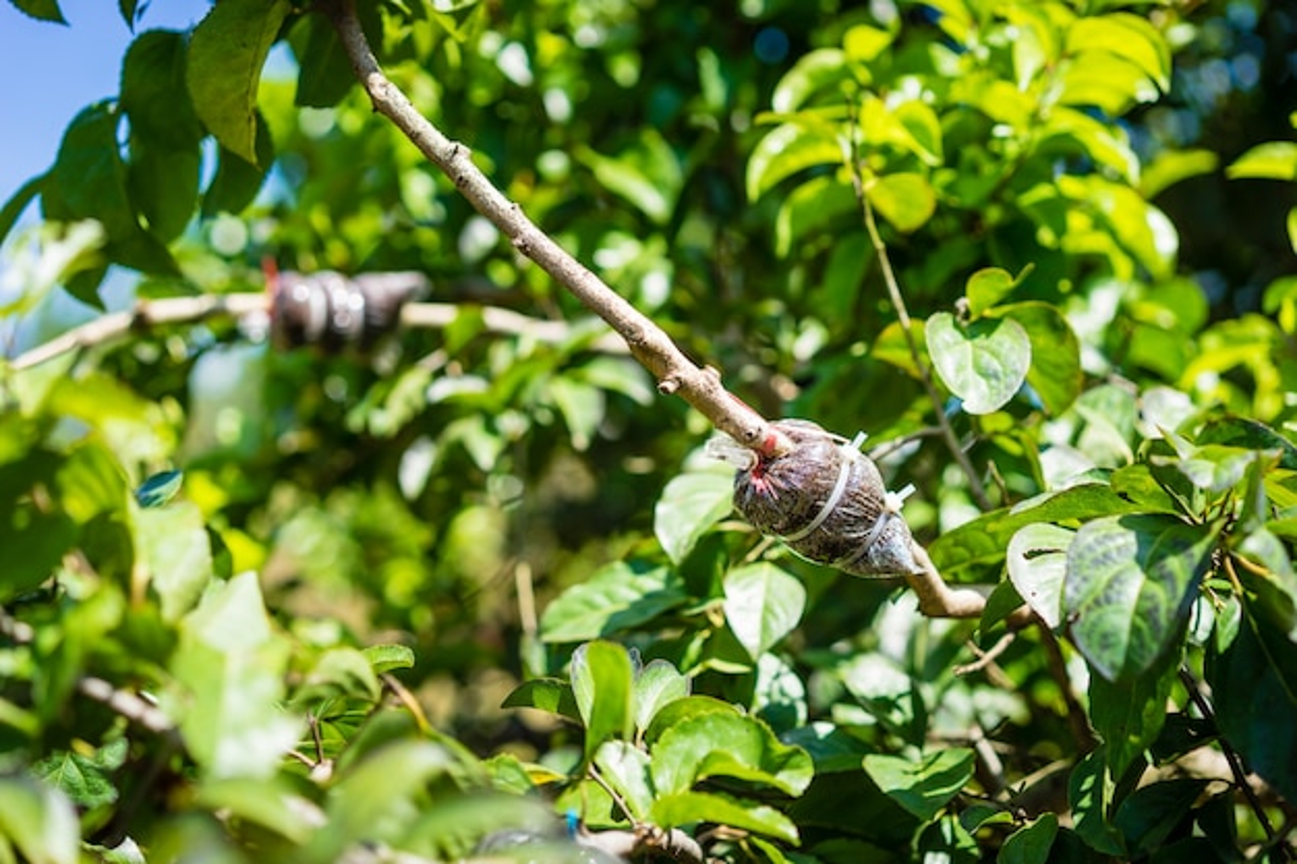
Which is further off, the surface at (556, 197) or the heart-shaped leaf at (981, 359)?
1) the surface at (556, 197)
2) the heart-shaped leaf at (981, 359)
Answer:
1) the surface at (556, 197)
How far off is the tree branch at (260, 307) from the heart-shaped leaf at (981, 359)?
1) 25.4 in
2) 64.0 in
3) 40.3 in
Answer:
1) 25.4 in
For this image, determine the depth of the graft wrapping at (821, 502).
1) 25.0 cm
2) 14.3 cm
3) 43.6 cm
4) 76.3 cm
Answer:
4) 76.3 cm
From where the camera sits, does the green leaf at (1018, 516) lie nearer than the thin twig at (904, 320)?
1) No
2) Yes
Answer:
2) Yes
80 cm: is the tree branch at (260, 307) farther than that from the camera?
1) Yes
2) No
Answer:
1) Yes
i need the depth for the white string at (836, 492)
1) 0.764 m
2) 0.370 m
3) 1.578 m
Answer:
1) 0.764 m
